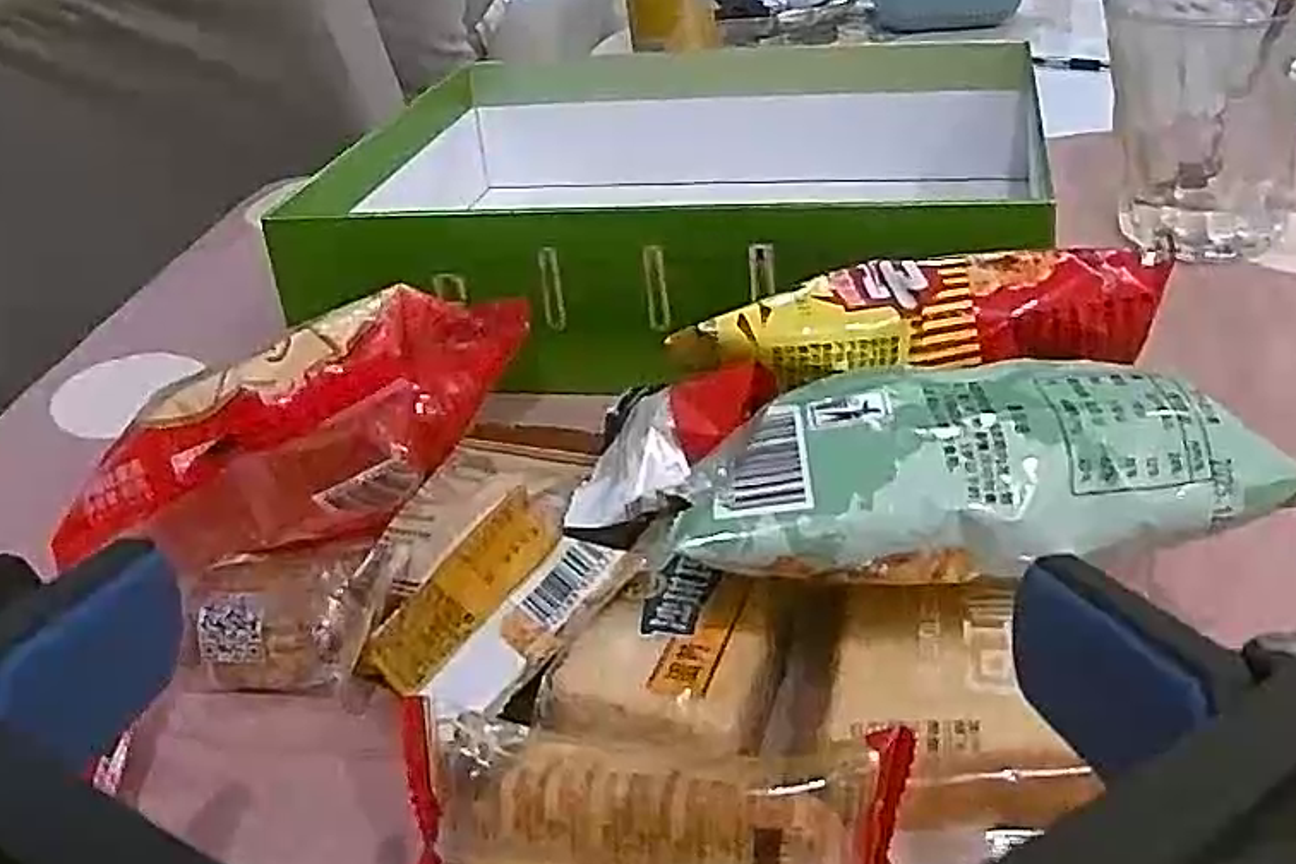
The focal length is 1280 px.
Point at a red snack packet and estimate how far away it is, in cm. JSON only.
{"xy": [304, 441], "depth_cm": 32.6}
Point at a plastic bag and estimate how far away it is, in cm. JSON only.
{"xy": [894, 479], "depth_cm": 22.9}
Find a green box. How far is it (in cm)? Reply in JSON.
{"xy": [722, 162], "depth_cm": 61.1}
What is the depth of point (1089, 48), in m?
1.114
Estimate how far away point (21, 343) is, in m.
1.005
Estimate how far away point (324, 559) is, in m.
0.323
